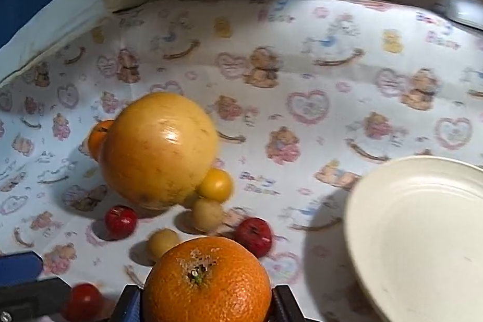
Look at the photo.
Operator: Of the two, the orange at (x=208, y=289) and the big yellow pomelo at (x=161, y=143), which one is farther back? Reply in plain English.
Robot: Of the orange at (x=208, y=289) and the big yellow pomelo at (x=161, y=143), the one sitting further away is the big yellow pomelo.
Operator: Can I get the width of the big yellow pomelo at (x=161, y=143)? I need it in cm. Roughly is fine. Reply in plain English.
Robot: Width-wise, the big yellow pomelo at (x=161, y=143) comes in at 7 cm.
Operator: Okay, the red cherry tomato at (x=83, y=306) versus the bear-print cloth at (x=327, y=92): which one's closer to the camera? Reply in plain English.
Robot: In this photo, of the red cherry tomato at (x=83, y=306) and the bear-print cloth at (x=327, y=92), the one closer to the camera is the red cherry tomato.
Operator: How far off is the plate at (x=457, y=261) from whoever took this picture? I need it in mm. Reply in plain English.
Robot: The estimated depth of the plate at (x=457, y=261) from the camera is 168 mm.
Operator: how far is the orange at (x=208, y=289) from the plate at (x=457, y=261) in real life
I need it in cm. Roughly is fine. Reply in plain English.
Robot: The real-world distance between the plate at (x=457, y=261) and the orange at (x=208, y=289) is approximately 18 cm.
